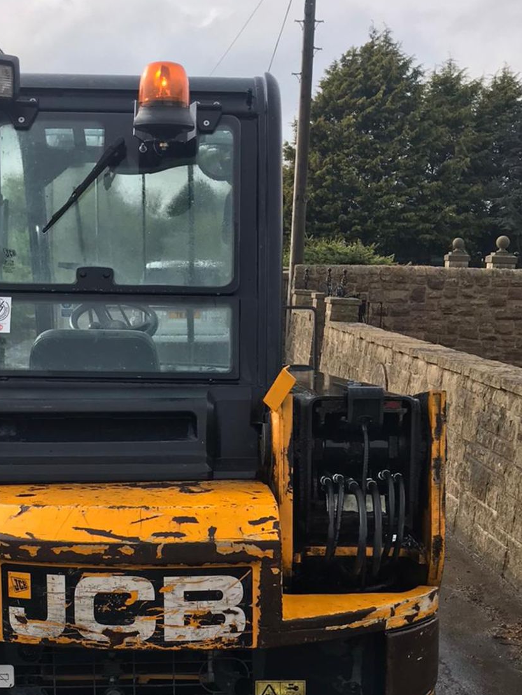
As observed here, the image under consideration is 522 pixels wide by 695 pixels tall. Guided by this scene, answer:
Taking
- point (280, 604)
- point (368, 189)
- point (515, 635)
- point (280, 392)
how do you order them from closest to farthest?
point (280, 604) → point (280, 392) → point (515, 635) → point (368, 189)

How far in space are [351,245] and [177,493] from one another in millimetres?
22078

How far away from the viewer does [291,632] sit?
90.9 inches

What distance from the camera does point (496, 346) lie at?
16.1 metres

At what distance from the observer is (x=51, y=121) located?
3.19 m

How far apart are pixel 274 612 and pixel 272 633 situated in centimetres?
6

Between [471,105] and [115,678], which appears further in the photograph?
[471,105]

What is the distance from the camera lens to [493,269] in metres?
16.5

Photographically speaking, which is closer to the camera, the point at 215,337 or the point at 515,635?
the point at 215,337

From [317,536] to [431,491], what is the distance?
1.24ft

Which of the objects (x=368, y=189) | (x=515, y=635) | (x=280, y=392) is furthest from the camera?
(x=368, y=189)

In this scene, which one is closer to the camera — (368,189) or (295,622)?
(295,622)

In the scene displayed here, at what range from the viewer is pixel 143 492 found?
8.68 ft

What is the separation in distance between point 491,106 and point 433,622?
42082 millimetres

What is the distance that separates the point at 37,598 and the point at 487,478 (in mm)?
5009

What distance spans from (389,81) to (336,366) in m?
28.4

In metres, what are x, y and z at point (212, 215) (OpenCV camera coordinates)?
(-0.18, -0.47, 3.22)

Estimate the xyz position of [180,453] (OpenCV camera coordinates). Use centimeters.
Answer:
(-27, 35, 290)

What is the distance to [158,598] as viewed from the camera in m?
2.23

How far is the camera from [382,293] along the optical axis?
15665mm

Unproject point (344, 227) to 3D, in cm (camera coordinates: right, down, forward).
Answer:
(328, -476, 3680)

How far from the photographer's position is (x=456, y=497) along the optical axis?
7348 mm

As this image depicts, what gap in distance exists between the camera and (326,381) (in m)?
4.03
